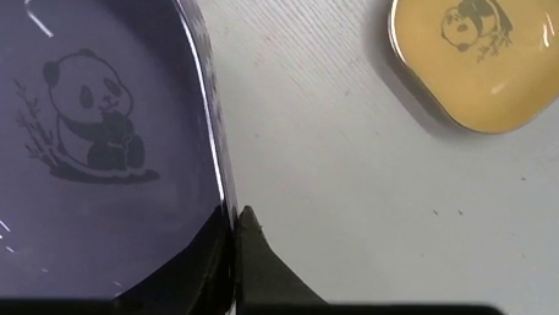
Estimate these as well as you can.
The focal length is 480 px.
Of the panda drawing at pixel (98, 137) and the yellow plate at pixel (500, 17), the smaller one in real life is the panda drawing.
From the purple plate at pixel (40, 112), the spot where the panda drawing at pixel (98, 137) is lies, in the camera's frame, 0.9 inches to the right, 0.4 inches down and 0.0 inches back.
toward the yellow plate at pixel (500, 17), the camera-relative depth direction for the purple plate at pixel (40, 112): farther
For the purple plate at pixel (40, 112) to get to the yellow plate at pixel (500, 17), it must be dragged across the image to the right.
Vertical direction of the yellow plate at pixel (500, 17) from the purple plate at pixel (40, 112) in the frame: up
